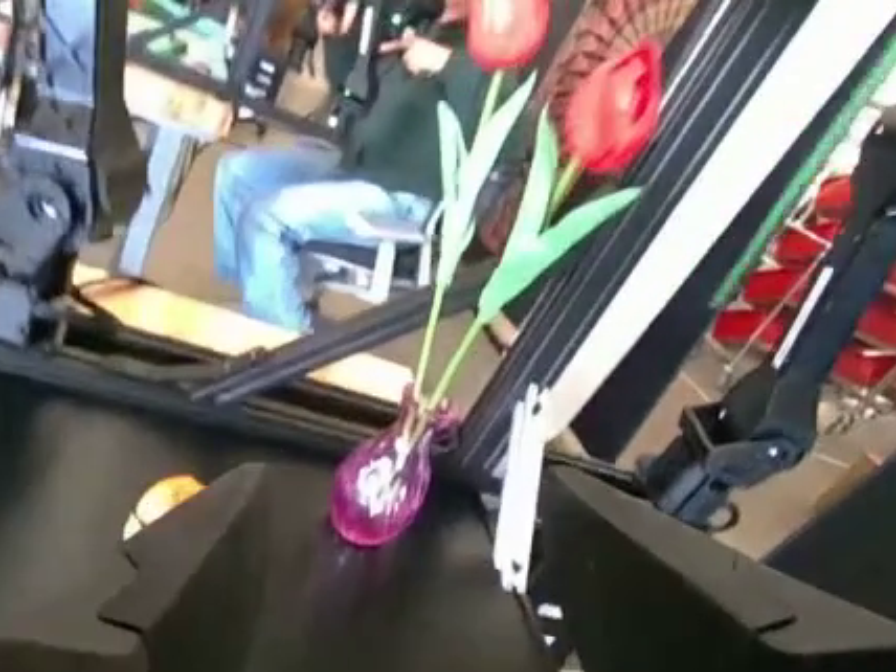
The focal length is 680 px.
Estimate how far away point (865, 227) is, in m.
0.509
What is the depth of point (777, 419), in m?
0.582
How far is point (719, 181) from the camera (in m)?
0.443
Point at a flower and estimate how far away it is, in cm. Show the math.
Location: (511, 51)
Opposite edges: (467, 36), (545, 36)
Apparent span = 545 - 467 = 78 px
Real span ~ 3.9 cm
Distance = focal length * real span / apparent span = 680 * 3.9 / 78 = 34.0 cm
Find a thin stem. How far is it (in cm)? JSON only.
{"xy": [438, 398], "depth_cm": 41.0}
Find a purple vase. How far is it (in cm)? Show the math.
Location: (382, 478)
Opposite edges: (353, 451), (428, 488)
Apparent span = sqrt((428 - 353)**2 + (488 - 451)**2) = 84 px
Real span ~ 5.4 cm
Distance = focal length * real span / apparent span = 680 * 5.4 / 84 = 43.7 cm
